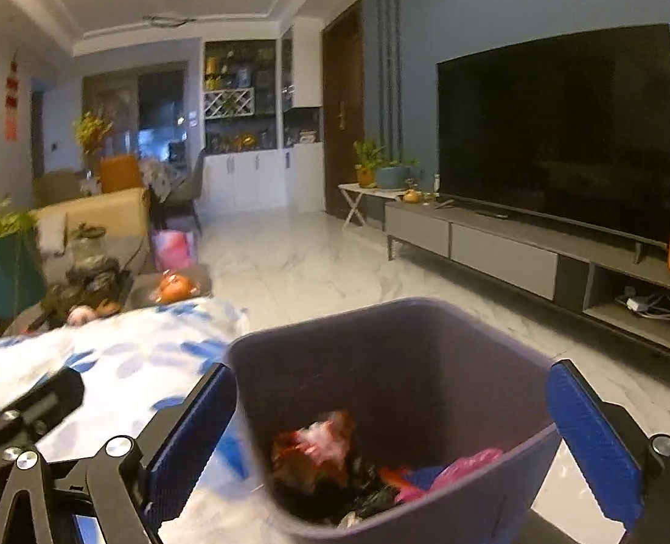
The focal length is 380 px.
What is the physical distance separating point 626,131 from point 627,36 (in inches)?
15.13

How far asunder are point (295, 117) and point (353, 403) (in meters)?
4.672

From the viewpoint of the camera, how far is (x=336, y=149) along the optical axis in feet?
13.575

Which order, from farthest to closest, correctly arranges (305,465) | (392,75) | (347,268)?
(392,75) > (347,268) > (305,465)

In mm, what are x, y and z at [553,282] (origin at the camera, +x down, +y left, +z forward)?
(43, -819, 1252)

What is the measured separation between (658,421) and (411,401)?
0.973 m

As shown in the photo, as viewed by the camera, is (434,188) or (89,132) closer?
(434,188)

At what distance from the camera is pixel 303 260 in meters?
2.663

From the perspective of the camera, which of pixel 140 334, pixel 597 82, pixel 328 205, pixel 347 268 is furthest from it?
pixel 328 205

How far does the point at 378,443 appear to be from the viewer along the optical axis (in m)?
0.417

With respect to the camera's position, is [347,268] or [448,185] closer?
[448,185]

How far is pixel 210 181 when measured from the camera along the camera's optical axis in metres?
4.712

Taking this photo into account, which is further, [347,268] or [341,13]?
[341,13]

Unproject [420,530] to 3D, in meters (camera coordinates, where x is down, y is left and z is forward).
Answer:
(0.141, -0.041, 0.165)

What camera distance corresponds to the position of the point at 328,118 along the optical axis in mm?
4214

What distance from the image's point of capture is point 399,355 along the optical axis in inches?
15.73

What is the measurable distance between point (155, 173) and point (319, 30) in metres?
2.648

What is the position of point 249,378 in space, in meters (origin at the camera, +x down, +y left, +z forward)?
(0.099, 0.082, 0.339)

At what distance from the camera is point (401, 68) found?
2604 mm

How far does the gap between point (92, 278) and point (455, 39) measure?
2327 millimetres

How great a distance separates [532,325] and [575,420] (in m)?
1.589

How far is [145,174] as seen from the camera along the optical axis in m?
3.032

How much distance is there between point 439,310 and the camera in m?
0.379
